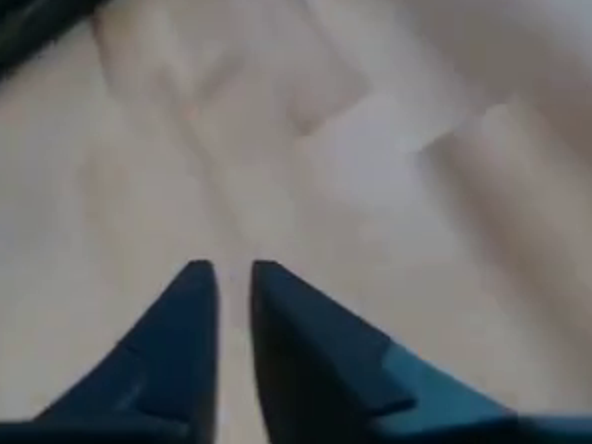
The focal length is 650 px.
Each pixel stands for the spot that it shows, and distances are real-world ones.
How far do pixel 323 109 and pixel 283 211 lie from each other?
5.6cm

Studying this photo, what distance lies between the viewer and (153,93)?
1.236ft

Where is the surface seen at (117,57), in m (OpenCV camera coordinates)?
(-0.115, -0.106, 0.398)

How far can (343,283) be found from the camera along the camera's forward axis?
299mm

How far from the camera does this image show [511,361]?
10.49 inches

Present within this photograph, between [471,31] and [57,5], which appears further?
[57,5]

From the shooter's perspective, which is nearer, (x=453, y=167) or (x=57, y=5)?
(x=453, y=167)

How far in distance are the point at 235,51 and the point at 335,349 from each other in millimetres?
312

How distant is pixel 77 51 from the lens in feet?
1.363

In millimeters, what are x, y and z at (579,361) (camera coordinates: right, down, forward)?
(99, 49, 259)

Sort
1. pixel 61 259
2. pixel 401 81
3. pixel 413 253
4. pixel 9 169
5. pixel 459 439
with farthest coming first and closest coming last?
1. pixel 9 169
2. pixel 61 259
3. pixel 401 81
4. pixel 413 253
5. pixel 459 439

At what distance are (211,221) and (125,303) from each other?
0.209ft

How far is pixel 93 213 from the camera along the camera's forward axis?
36.4 centimetres

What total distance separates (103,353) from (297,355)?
0.914 feet

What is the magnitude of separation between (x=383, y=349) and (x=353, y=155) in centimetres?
24.6

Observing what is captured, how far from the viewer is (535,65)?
0.300m

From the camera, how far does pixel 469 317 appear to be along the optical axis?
27.7 cm

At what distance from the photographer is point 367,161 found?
0.314 metres

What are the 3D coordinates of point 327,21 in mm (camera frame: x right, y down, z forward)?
(15, -107, 347)

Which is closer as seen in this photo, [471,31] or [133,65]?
[471,31]

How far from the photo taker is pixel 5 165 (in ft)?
1.332

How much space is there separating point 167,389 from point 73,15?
0.416 meters

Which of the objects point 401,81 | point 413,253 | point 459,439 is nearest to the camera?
point 459,439
